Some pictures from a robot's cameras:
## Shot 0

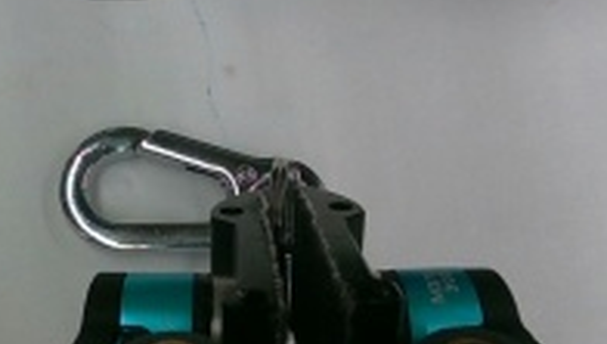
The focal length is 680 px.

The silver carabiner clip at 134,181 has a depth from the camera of 5.0 inches.
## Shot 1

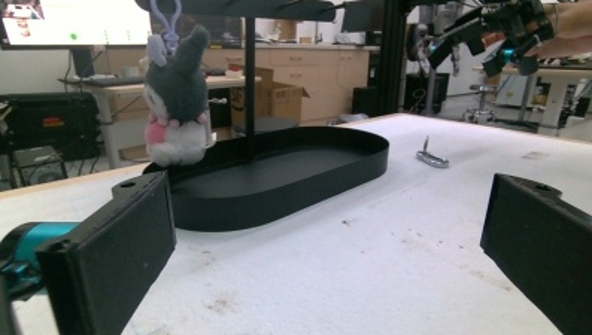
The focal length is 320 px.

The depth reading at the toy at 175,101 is 11.6 inches.
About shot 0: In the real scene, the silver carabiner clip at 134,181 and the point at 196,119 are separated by 0.7 inches, point to point.
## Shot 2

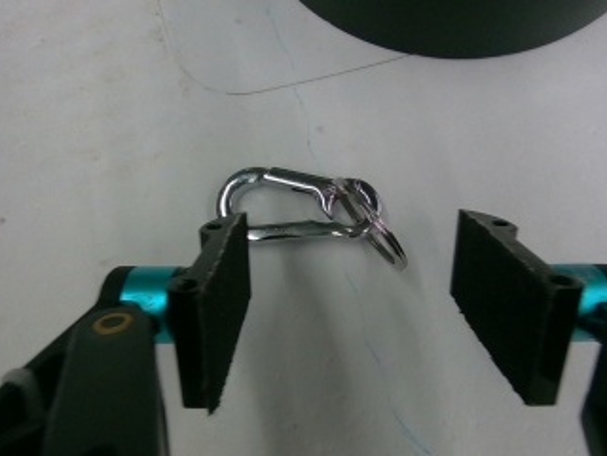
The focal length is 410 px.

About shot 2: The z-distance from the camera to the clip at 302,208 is 5.1 inches.
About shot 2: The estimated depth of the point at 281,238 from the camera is 4.8 inches.
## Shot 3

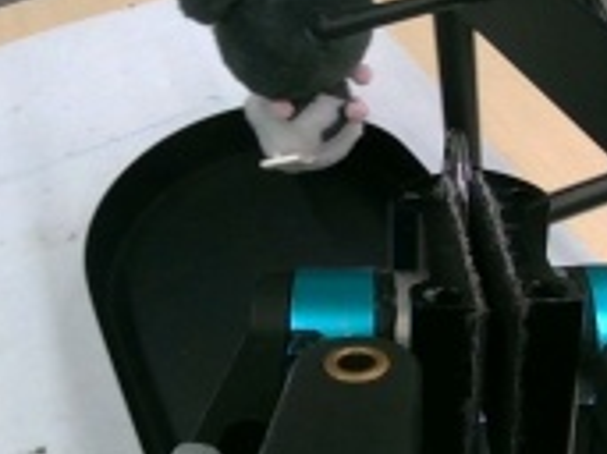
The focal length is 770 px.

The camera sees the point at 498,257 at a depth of 3.4 inches.
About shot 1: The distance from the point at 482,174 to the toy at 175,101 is 13.8 inches.
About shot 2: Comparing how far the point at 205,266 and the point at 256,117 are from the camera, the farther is the point at 256,117.
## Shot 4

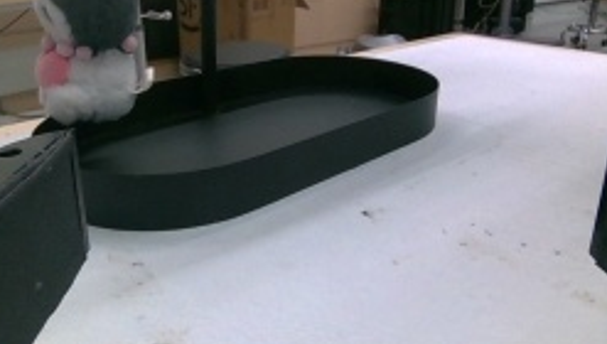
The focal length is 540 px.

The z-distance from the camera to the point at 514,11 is 148.2 inches.
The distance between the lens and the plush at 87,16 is 11.0 inches.
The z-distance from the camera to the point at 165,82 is 15.3 inches.
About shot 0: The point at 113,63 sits 5.2 inches from the camera.
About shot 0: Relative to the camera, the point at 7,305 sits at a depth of 4.6 inches.
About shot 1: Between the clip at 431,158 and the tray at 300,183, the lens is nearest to the tray.
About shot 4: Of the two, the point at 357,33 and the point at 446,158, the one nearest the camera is the point at 446,158.
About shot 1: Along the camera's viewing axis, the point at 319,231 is 10.2 inches out.
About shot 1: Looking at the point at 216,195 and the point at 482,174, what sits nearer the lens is the point at 216,195.
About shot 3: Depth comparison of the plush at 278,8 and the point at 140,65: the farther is the point at 140,65.
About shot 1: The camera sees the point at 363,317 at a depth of 6.9 inches.
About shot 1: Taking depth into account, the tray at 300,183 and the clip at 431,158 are 8.8 inches apart.
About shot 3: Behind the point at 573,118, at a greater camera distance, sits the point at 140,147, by 11.2 inches.
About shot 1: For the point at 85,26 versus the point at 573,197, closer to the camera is the point at 573,197.
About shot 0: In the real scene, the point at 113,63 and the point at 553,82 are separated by 3.5 inches, point to point.
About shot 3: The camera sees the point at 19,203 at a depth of 16.4 inches.
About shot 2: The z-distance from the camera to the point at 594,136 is 5.1 inches.
